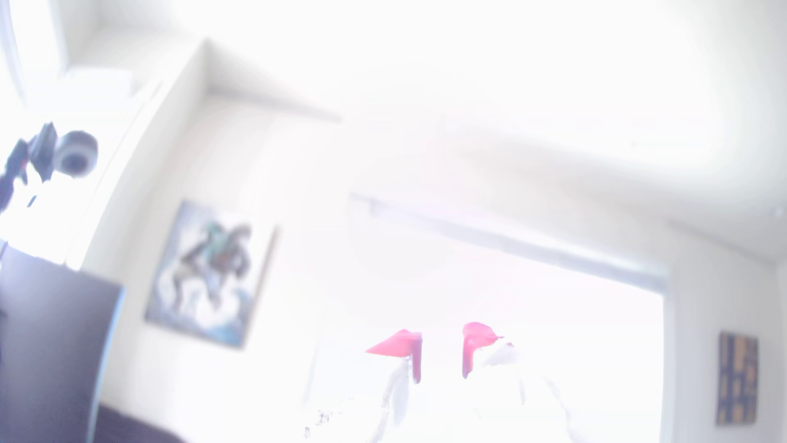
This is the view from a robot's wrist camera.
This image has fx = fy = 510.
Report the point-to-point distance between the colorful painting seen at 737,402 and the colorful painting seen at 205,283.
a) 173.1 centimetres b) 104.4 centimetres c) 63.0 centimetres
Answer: a
